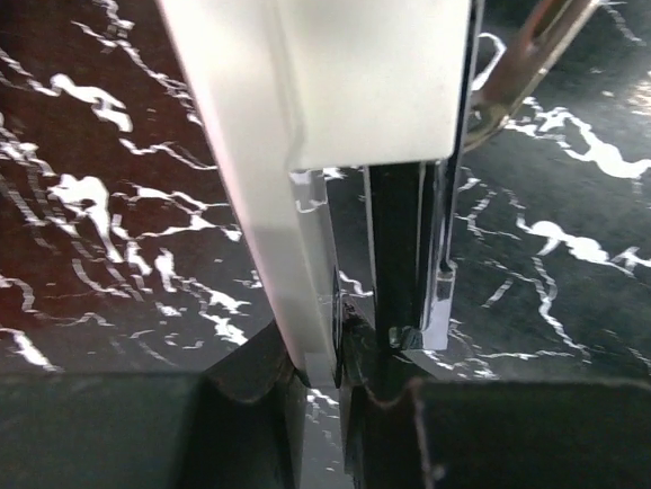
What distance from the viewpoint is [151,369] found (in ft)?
0.852

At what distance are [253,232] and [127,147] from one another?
0.626ft

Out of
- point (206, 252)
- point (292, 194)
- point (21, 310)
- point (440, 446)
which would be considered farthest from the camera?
point (21, 310)

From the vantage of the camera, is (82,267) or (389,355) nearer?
(389,355)

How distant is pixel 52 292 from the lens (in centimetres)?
27.2

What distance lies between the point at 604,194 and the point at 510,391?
0.527 ft

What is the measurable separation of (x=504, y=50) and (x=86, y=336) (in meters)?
0.274

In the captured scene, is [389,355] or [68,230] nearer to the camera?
[389,355]

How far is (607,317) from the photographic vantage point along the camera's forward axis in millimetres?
172

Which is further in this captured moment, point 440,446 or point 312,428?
point 312,428

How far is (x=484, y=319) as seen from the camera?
7.41 inches

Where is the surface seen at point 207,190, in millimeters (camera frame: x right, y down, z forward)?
(-58, -27, 219)

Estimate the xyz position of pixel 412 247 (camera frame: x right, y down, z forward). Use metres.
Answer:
(0.016, 0.001, 0.081)

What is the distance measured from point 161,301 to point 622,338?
22.2 cm

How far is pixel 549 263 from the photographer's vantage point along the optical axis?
0.175m

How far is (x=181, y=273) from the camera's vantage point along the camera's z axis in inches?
9.28

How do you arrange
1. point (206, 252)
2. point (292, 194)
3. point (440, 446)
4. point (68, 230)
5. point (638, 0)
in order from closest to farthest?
point (440, 446), point (292, 194), point (638, 0), point (206, 252), point (68, 230)

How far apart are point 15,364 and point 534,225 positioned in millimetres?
337

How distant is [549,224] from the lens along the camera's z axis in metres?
0.172

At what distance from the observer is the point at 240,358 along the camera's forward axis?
0.291 ft

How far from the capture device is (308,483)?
241 mm

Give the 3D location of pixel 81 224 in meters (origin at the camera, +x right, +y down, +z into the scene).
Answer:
(-0.140, -0.011, 0.251)
